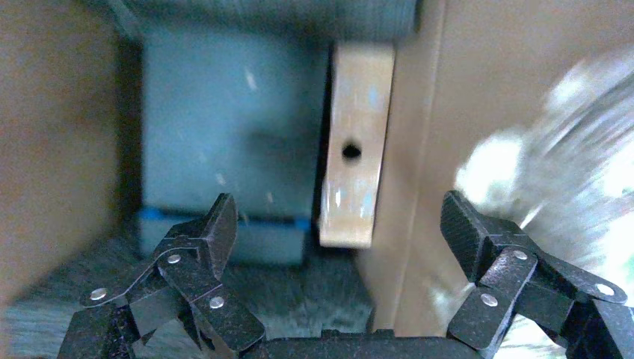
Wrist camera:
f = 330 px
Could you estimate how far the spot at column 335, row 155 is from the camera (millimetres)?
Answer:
307 millimetres
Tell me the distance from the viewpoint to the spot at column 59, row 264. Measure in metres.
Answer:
0.292 metres
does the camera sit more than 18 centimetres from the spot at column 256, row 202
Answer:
yes
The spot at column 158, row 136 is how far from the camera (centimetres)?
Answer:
31.9 centimetres
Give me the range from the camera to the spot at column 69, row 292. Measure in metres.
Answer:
0.276 metres
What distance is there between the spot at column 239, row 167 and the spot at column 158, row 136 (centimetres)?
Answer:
8.3 centimetres
